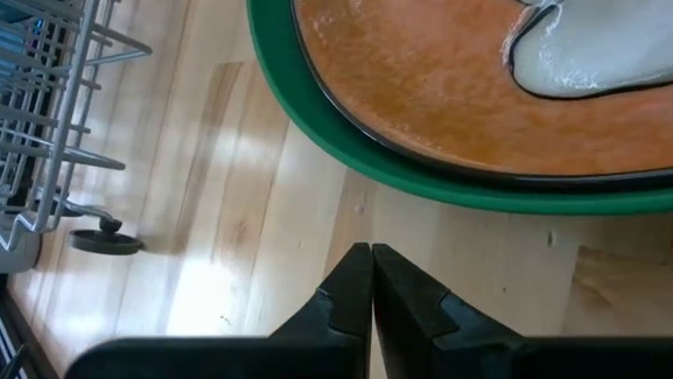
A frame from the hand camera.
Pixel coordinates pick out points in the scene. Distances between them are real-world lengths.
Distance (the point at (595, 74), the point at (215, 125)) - 7.9 in
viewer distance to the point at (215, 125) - 9.3 in
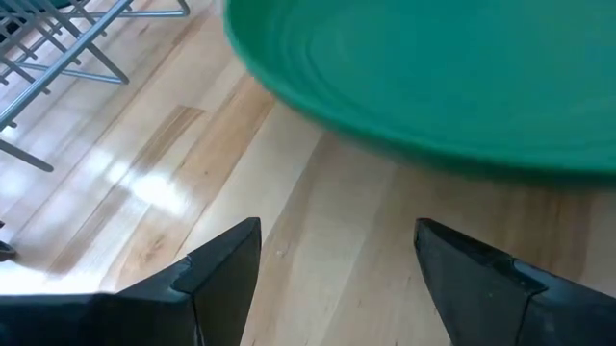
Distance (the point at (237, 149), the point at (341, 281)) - 4.1 in
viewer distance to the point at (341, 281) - 5.4 in
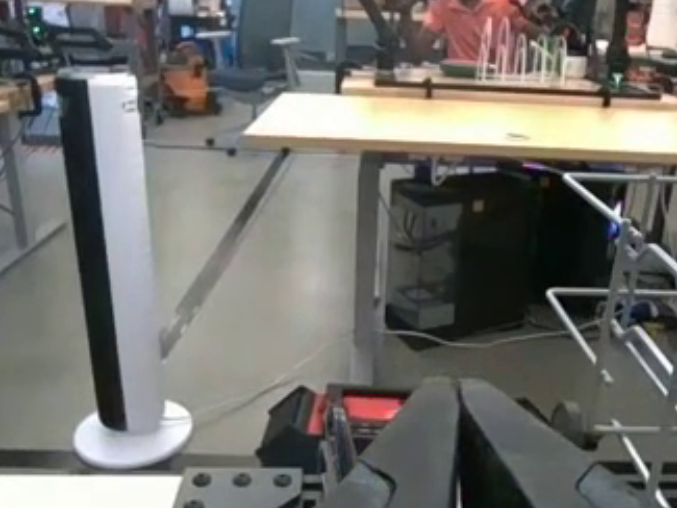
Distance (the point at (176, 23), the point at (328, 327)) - 134.8 in
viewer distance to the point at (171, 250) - 119.7 in
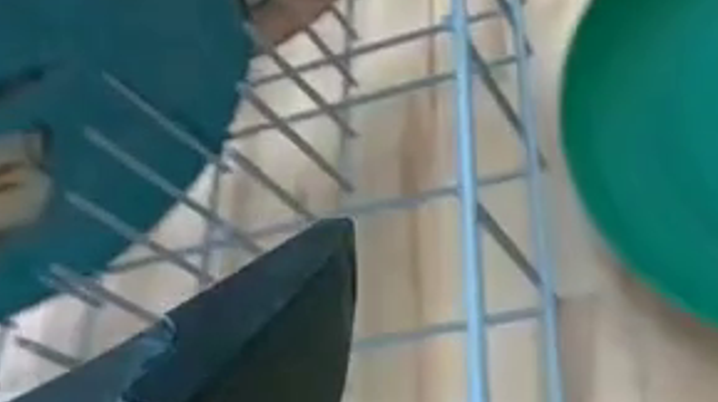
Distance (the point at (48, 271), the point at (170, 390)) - 15.2 in
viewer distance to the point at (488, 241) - 15.5 in
